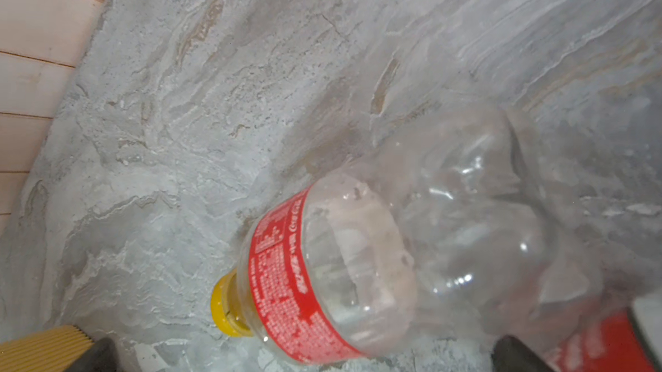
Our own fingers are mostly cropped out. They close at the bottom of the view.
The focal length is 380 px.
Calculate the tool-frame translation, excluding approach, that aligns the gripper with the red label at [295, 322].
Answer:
Left: 0.6 centimetres, down: 2.2 centimetres.
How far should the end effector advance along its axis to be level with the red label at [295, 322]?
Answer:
2.9 centimetres.
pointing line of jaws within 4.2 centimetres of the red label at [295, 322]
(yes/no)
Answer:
Yes.
